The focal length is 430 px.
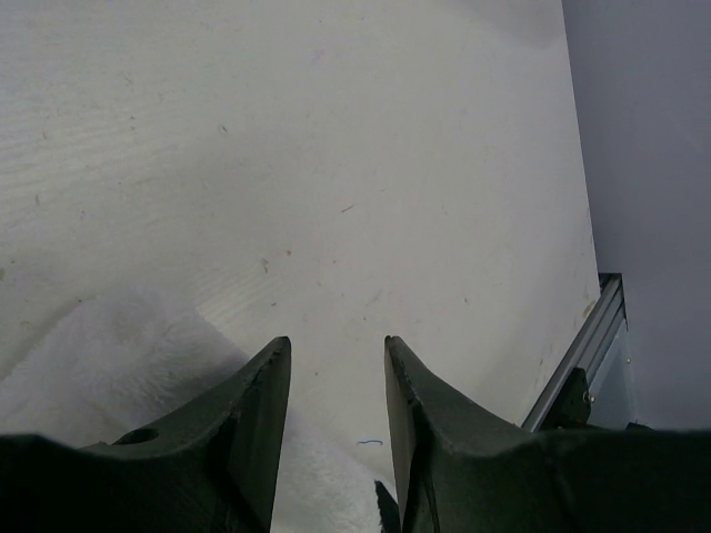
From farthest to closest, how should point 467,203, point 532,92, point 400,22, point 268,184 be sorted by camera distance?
point 532,92 > point 467,203 > point 400,22 > point 268,184

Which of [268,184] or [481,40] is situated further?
[481,40]

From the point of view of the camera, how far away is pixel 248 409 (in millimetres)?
87

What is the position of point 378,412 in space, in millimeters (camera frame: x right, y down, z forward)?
(10, 90, 273)

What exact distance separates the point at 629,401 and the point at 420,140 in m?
0.628

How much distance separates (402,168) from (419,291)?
8.4cm

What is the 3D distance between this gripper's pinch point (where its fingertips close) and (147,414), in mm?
87

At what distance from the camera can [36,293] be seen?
14.8 centimetres

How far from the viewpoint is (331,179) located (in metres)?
0.242

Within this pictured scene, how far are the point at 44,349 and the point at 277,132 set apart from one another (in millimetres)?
135

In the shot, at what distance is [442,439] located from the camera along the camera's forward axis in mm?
65

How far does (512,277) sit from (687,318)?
375mm

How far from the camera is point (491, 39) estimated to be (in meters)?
0.363

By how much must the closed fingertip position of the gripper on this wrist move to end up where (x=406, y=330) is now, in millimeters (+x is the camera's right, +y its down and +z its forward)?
(37, 16, 143)

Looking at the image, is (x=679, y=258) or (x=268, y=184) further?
(x=679, y=258)

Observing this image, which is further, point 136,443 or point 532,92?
point 532,92

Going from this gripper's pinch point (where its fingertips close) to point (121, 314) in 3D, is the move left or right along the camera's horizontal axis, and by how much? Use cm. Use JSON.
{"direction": "left", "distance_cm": 8.5}

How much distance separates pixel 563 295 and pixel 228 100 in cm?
43.0

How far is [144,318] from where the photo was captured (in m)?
0.172

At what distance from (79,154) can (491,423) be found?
164 mm

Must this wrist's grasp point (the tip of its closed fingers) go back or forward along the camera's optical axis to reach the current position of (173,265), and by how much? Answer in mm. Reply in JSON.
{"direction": "forward", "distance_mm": 33}

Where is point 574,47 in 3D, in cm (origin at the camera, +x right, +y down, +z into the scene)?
(26.1, -27.4, 52.7)

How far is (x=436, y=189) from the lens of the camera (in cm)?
31.1

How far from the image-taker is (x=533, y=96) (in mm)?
424

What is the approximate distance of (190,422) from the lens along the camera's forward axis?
78 mm

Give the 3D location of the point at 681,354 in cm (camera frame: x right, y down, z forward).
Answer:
(46.5, 12.4, 62.5)

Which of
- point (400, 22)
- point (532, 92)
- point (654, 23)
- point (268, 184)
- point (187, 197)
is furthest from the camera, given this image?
point (654, 23)
